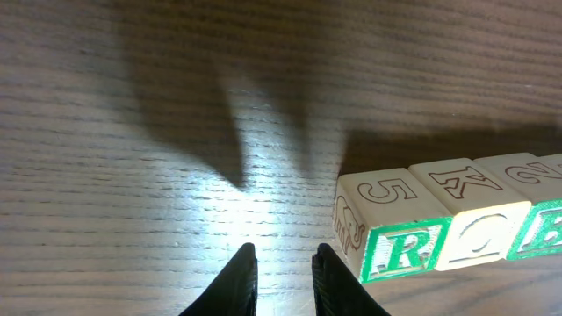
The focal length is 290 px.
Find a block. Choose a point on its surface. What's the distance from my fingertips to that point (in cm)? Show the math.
Where the fingertips would meet: at (280, 259), depth ≈ 9.5 cm
Block: at (486, 205), depth ≈ 9.4 cm
Forward = object depth - fingertip depth = 9.4 - 9.5 = -0.1 cm
Right of the fingertips ≈ 6.8 cm
Down from the fingertips ≈ -1.8 cm
Straight-line distance = √(forward² + right² + down²) = √((-0.1)² + 6.8² + (-1.8)²) = 7.0 cm
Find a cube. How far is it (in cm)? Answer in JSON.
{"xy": [529, 172], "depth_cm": 11.1}
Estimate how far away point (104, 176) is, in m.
0.097
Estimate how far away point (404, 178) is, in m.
0.111
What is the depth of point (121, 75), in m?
0.082
